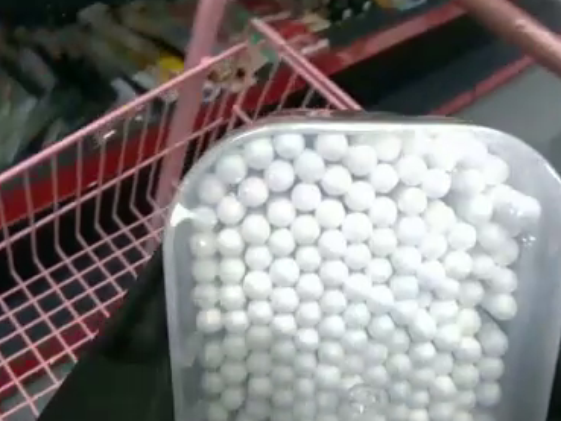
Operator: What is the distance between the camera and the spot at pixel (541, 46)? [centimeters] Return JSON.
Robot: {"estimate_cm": 45.4}
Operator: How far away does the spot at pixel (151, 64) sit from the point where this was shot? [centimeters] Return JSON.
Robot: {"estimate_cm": 83.5}
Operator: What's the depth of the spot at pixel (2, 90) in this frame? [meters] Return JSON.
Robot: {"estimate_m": 0.715}
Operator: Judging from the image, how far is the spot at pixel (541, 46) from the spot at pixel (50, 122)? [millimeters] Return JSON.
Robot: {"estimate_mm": 620}
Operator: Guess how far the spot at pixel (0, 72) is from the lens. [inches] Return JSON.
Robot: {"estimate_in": 29.3}
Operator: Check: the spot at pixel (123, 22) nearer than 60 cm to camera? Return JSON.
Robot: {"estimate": false}
